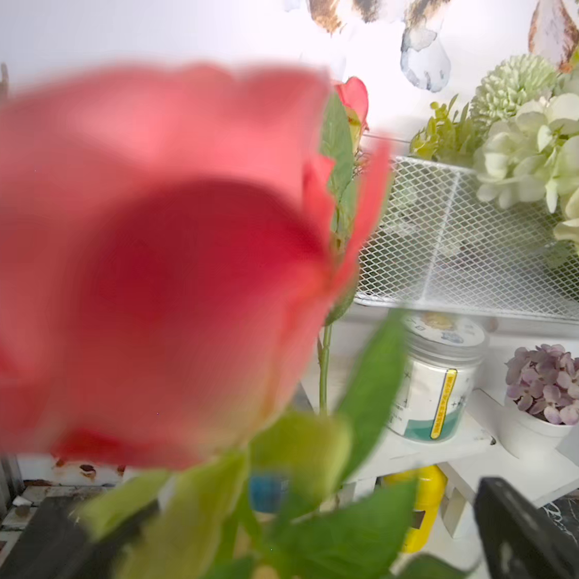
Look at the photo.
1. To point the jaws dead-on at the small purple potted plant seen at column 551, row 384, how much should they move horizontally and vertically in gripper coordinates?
right 23.6 centimeters, down 14.2 centimeters
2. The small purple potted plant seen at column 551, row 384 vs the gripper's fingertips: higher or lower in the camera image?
higher
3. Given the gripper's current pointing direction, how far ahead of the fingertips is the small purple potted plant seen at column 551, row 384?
about 21.5 centimeters
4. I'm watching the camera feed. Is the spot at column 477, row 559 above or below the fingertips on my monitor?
below
